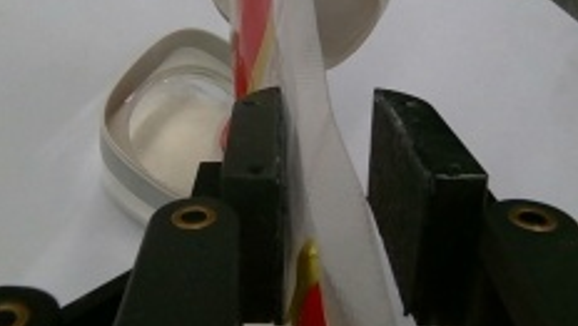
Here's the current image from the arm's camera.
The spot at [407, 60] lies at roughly 40 cm from the camera.
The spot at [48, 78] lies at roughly 32 cm from the camera.
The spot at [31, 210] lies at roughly 30 cm from the camera.
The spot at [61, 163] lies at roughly 31 cm from the camera.
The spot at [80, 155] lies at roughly 31 cm from the camera.
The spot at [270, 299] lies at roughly 8 cm from the camera.
